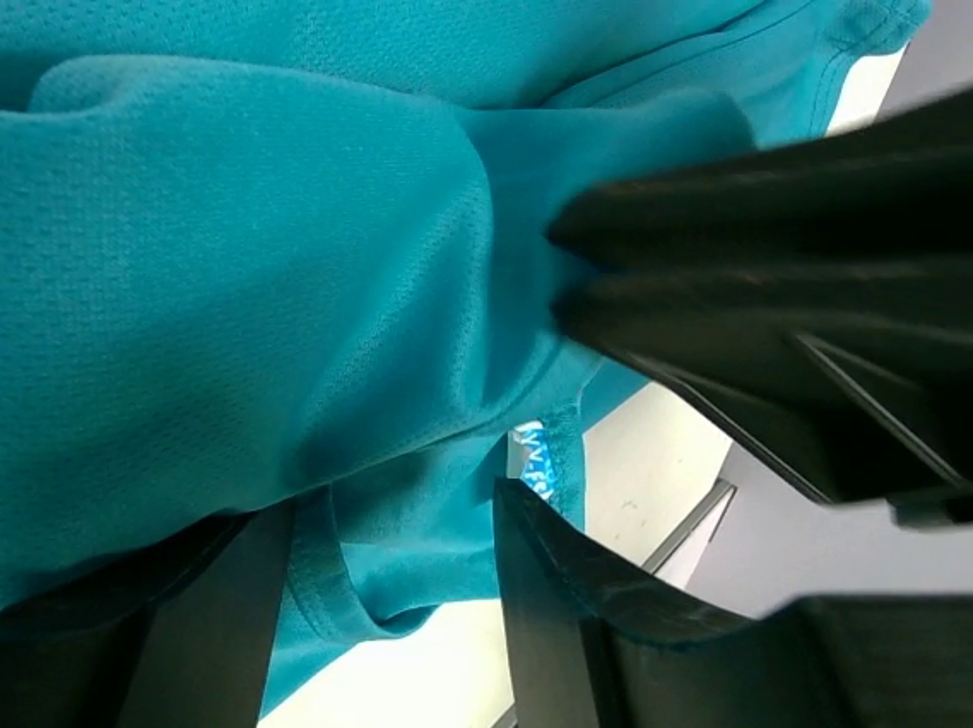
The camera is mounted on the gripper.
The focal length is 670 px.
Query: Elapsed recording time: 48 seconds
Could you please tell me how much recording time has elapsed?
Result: The elapsed recording time is 48 seconds.
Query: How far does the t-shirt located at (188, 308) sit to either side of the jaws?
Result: Taken left-right from the claw, the t-shirt located at (188, 308) is located 2.3 cm to the left.
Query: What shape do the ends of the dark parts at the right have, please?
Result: Tapered, pointed tips.
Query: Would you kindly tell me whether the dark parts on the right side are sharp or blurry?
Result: Somewhat blurry.
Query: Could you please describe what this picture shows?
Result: A close-up of crumpled teal fabric, apparently a garment, lying on a pale surface with dark gripper parts around it.
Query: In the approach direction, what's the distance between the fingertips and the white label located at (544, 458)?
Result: Along the tool axis, the white label located at (544, 458) sits beyond the tool tip by 3.4 cm.
